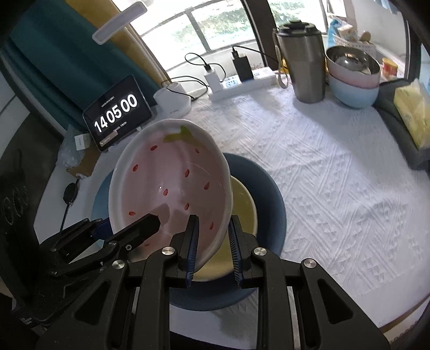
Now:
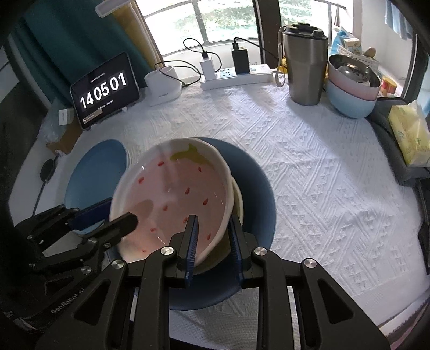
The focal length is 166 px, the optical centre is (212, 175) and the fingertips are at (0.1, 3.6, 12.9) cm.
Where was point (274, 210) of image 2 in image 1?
[283, 215]
